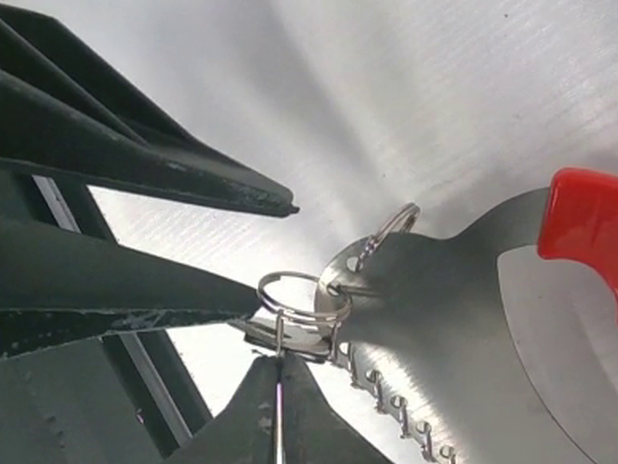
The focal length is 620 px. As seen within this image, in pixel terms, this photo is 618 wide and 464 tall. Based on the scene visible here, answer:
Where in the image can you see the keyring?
(325, 316)

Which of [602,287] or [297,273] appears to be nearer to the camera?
[602,287]

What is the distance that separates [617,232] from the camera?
134 mm

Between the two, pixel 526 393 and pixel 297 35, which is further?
pixel 297 35

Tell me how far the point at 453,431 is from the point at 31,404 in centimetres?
22.2

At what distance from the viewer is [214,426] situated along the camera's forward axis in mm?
96

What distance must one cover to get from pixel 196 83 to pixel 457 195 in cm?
9.9

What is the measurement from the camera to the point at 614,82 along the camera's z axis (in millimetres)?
158

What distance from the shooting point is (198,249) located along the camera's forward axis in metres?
0.23

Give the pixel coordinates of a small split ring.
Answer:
(287, 294)

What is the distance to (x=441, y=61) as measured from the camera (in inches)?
6.98

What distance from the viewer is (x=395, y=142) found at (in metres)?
0.19

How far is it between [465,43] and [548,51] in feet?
0.07

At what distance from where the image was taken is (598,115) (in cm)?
16.1

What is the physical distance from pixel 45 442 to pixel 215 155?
222 mm

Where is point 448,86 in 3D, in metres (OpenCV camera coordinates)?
(0.038, -0.040, 0.178)

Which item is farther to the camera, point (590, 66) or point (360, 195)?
point (360, 195)

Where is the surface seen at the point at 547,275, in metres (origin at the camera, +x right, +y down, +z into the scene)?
(0.065, 0.012, 0.172)

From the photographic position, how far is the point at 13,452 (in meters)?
0.32
